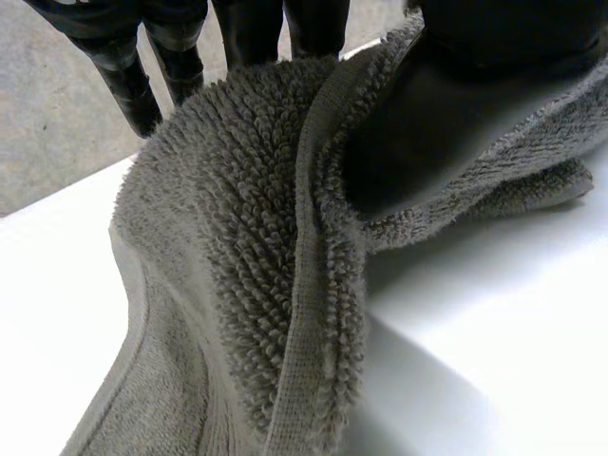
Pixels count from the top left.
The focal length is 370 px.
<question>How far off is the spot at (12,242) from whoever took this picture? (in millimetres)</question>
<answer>503</answer>
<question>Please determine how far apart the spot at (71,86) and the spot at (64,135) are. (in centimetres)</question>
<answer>8.2</answer>
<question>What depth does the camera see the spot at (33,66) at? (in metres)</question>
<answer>0.588</answer>
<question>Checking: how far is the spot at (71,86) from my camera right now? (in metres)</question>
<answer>0.623</answer>
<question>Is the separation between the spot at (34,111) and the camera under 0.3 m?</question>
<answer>no</answer>
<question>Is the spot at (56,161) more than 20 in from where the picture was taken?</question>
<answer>yes</answer>
